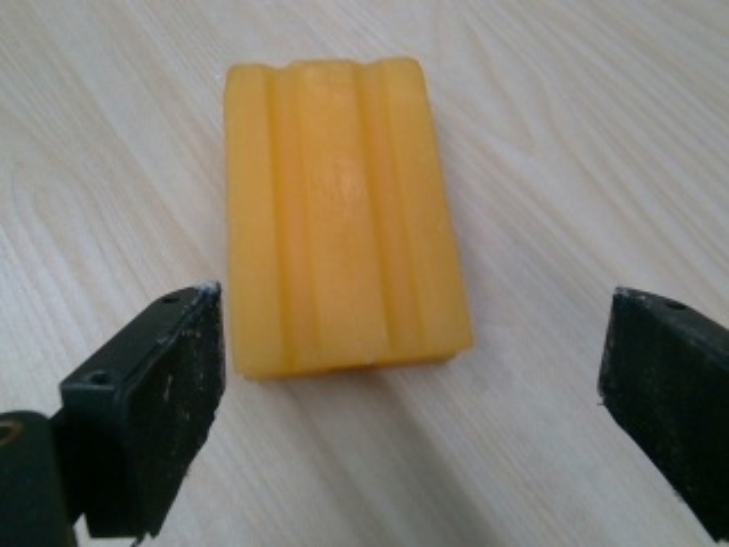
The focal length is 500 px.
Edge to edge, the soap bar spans 7 cm.
